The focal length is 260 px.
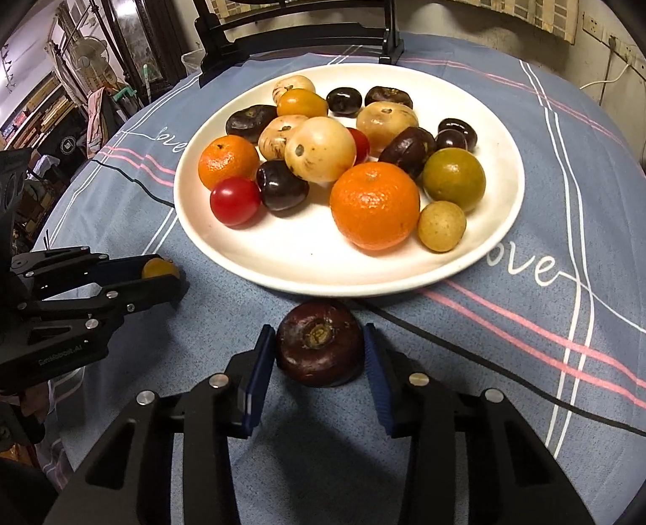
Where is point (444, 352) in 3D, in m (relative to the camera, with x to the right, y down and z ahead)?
(0.058, 0.042, 0.108)

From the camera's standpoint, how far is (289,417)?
0.362 feet

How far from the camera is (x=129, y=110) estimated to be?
1.497 metres

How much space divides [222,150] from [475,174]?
0.513 feet

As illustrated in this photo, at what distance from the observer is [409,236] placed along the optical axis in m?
0.136

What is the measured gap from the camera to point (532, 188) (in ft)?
0.458

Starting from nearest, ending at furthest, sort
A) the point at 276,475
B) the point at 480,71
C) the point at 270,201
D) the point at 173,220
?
the point at 276,475 → the point at 270,201 → the point at 173,220 → the point at 480,71

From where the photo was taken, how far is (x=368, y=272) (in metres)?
0.129

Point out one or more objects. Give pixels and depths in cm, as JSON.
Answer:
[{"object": "dark fruit", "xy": [318, 343], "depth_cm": 10.9}]

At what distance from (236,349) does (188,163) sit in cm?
14.4

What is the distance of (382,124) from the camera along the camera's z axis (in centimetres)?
15.4

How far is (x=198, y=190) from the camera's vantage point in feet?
0.544

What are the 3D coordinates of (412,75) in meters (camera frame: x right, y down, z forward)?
(0.089, -0.187, 0.197)

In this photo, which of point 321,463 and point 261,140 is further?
point 261,140

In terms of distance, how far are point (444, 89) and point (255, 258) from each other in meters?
0.223

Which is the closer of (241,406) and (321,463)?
(241,406)

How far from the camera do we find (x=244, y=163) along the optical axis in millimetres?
157

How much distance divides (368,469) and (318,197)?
0.522ft
